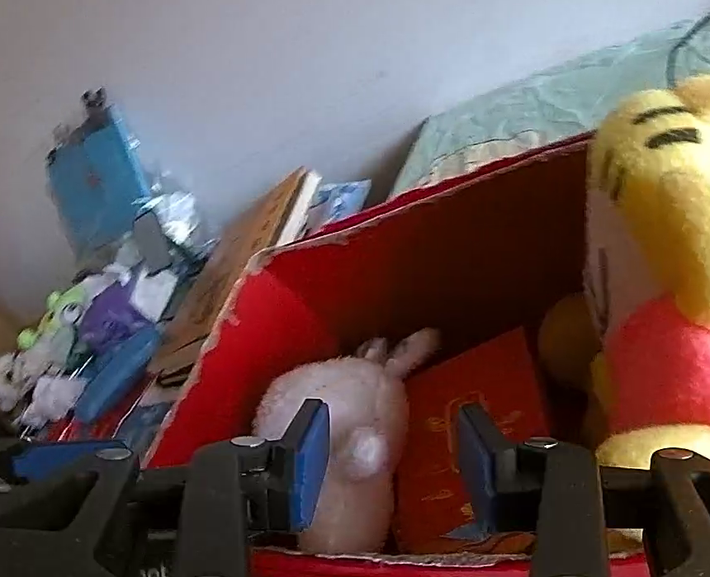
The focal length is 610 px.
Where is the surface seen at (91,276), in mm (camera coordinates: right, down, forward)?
(-430, -17, 939)

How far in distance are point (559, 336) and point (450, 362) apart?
2.60 inches

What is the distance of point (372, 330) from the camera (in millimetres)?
388

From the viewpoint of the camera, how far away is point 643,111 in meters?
0.176

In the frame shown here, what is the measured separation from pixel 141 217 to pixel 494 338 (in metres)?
0.653

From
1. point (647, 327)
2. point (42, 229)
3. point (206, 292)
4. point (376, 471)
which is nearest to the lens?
point (647, 327)

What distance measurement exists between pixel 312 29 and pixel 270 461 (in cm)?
70.2

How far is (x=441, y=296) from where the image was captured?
346 millimetres

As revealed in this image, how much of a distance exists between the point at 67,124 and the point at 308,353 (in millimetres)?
804

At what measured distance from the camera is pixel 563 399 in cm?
29.8

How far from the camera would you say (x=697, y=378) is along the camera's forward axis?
143 mm

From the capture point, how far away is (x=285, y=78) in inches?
30.47

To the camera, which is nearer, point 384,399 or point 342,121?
point 384,399

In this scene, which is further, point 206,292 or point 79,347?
point 79,347

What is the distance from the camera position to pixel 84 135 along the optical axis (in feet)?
3.008

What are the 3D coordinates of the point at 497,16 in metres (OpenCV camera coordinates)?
(0.156, -0.303, 0.627)

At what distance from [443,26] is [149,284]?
20.79 inches

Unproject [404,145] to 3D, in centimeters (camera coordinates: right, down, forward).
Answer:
(6.4, -18.7, 79.0)

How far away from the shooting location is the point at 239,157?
89.4 centimetres

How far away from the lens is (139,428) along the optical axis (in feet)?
2.089

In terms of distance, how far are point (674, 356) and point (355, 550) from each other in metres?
0.151

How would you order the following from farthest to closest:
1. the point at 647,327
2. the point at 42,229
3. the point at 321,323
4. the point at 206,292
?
1. the point at 42,229
2. the point at 206,292
3. the point at 321,323
4. the point at 647,327

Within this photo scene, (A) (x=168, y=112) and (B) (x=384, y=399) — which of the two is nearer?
(B) (x=384, y=399)
